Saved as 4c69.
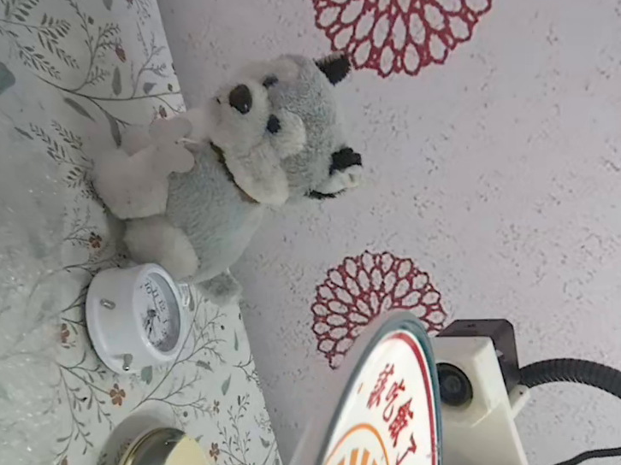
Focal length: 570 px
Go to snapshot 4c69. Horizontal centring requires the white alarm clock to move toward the right.
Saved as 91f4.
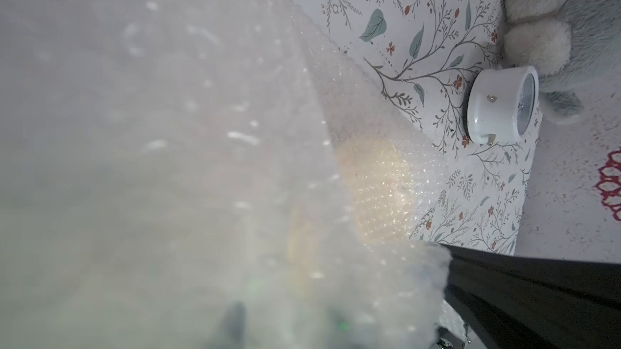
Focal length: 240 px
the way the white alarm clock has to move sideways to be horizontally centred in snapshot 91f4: left.
